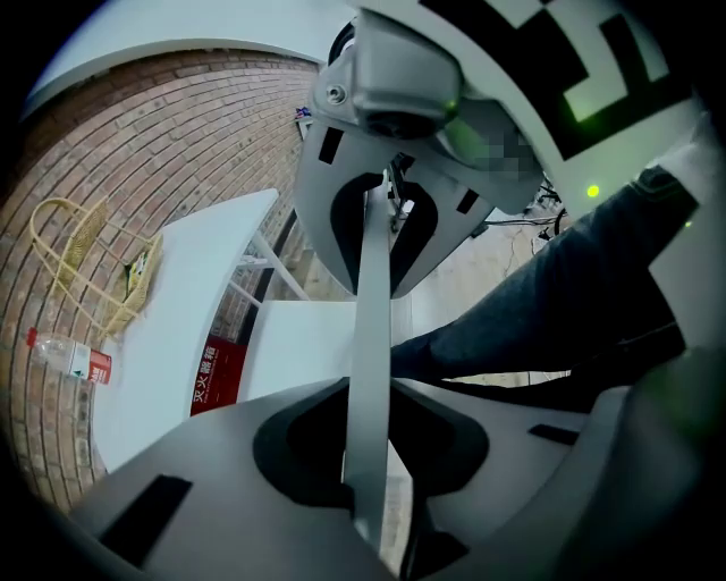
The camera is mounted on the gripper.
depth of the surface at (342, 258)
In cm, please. Approx. 11 centimeters
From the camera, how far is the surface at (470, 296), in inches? Approx. 38 inches
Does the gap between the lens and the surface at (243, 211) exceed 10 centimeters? Yep
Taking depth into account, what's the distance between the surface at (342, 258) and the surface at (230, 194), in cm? Approx. 110 centimeters
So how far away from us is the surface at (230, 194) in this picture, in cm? Approx. 73 centimeters
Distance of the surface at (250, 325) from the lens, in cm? Approx. 94 centimeters
